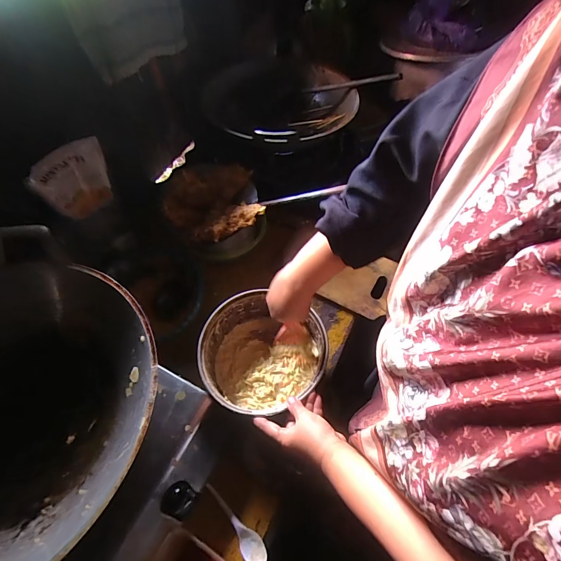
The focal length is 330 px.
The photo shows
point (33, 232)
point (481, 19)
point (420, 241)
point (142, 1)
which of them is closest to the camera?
point (420, 241)

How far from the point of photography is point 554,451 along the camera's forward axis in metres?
0.159

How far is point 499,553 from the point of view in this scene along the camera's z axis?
0.622 feet

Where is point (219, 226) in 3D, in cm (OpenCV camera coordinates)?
(-12.1, -10.6, 64.7)

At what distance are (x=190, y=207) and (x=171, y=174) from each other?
297mm

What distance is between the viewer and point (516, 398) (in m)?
0.182

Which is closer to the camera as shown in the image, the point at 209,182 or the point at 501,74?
the point at 501,74

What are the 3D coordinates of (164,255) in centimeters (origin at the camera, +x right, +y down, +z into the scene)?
(-25.5, -5.5, 72.6)

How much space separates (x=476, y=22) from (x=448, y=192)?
0.854 m

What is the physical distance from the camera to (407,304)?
1.137 feet

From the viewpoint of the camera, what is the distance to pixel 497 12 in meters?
0.819

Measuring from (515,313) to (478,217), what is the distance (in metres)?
0.082

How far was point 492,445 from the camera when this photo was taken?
0.658 ft

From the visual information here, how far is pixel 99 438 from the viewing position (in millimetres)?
436

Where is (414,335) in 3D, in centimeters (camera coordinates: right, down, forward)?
(12.7, 5.2, 31.0)

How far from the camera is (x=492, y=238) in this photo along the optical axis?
21.2 cm

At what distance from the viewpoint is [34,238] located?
1.544ft

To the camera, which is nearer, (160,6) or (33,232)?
(33,232)

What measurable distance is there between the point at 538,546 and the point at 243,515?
46.1 centimetres

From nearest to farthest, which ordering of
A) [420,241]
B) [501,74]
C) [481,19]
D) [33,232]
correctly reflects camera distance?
[501,74], [420,241], [33,232], [481,19]

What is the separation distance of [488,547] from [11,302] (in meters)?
0.601

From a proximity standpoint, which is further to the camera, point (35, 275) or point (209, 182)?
point (209, 182)
